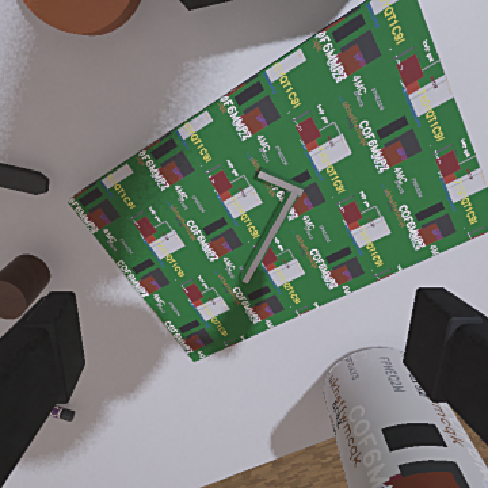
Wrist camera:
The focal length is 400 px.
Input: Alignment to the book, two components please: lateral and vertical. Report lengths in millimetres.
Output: Move the gripper 49 millimetres to the right and 45 millimetres up.
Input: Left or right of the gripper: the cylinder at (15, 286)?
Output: For the cylinder at (15, 286), it's left.
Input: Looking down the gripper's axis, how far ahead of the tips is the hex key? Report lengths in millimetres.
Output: Approx. 114 millimetres.
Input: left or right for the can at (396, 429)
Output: Right.
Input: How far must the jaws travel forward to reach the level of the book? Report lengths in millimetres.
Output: 115 millimetres along the approach axis.
